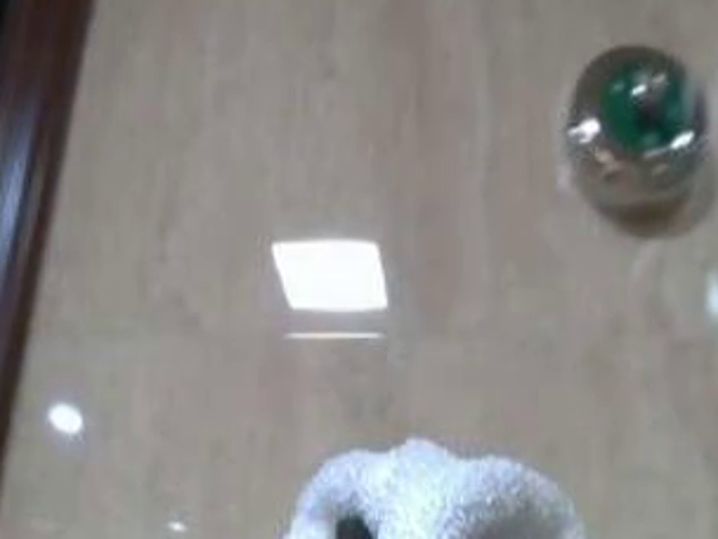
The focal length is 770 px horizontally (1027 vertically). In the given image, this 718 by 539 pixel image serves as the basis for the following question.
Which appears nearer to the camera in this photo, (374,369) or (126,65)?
(374,369)

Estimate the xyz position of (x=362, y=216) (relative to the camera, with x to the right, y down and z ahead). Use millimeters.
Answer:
(2, -27, 523)

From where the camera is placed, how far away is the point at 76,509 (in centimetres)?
46.5

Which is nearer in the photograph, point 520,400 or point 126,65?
point 520,400

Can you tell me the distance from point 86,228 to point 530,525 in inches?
16.67

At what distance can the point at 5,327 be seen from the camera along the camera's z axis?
0.496m

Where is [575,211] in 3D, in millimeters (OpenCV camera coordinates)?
(144, -29, 511)

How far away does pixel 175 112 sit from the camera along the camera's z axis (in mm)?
564

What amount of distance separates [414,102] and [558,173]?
109 millimetres

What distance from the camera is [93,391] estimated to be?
1.608 feet

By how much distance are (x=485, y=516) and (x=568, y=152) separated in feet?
1.239

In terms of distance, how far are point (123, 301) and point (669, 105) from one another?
370 millimetres

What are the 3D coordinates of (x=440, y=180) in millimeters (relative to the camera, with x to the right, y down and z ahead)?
(56, -46, 528)

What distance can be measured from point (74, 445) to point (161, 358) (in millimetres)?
67

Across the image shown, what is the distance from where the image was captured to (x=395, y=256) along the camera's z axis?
1.672 feet

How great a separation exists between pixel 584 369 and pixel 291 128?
239mm

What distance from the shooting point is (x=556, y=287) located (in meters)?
0.493

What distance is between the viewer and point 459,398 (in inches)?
18.56

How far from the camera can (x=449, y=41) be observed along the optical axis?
1.875ft

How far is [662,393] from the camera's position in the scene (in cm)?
46.2
